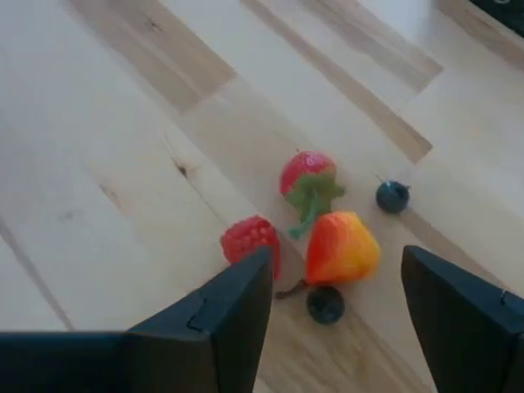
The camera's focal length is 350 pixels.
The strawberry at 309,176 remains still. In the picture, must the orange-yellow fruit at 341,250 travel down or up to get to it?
up
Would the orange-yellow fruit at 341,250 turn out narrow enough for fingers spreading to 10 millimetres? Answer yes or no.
no
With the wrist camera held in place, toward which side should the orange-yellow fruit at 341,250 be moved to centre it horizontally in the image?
left
